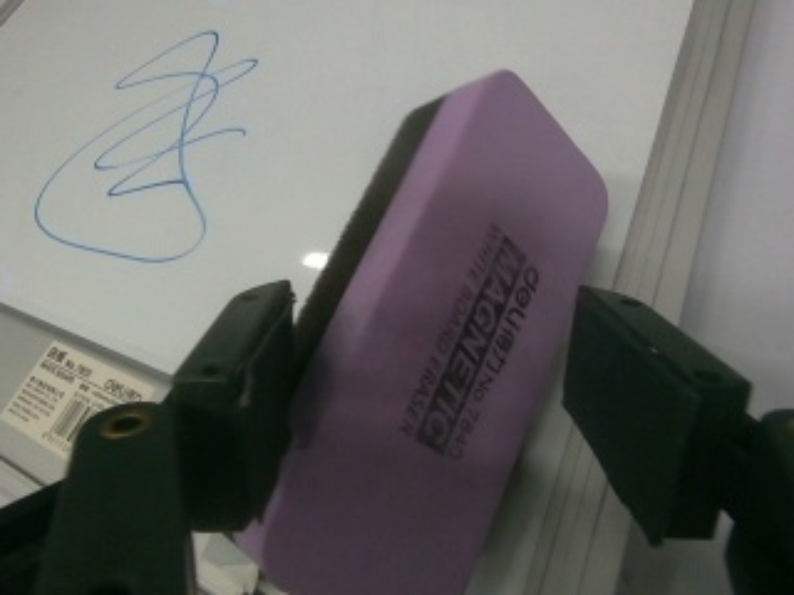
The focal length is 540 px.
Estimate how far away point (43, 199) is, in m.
0.26
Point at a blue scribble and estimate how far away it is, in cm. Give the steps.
Location: (137, 154)
Endpoints: (96, 251), (223, 67)
Apparent size = √((223 - 96)² + (251 - 67)²) = 224 px
Actual size ≈ 10.4 cm
Depth = focal length · actual size / apparent size = 540 · 10.4 / 224 = 25.1 cm
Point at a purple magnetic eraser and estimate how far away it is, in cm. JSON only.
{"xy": [425, 387], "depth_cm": 9.2}
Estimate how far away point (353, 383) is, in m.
0.09
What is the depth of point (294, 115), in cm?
22.2
